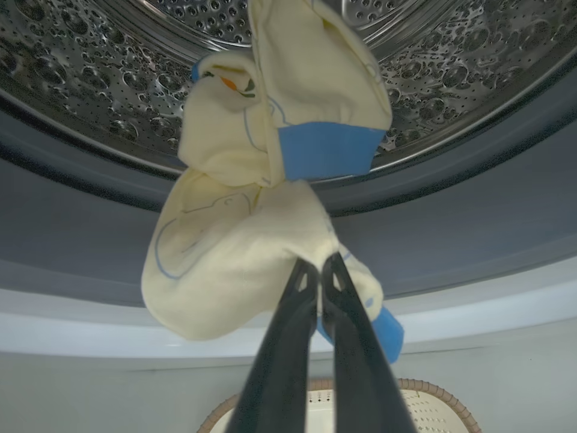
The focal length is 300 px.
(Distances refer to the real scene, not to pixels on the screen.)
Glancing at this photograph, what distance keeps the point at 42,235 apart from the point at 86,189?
0.038 m

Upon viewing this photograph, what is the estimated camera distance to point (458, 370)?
16.59 inches

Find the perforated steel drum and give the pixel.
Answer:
[115, 73]

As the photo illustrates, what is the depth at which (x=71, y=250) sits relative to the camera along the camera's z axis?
154 mm

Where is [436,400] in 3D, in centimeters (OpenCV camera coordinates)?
(15.9, 19.9, 29.8)

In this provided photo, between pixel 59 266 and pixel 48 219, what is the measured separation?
2.4cm

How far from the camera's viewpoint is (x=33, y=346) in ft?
0.685

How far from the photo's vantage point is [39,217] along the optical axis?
0.484ft

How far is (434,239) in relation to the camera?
0.163 metres

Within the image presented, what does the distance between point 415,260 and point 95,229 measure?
17.9 centimetres

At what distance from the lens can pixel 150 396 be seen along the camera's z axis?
463mm

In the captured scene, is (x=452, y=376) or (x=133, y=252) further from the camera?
(x=452, y=376)

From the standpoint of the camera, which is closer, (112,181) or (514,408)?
(112,181)

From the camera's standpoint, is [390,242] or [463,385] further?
[463,385]

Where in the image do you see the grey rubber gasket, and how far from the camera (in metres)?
[55, 205], 0.156 metres

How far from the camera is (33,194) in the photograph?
14.9 cm

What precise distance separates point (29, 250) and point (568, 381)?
2.133 feet

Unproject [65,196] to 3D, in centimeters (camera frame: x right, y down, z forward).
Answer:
(-11.7, -1.0, 16.3)

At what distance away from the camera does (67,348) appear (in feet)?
0.720
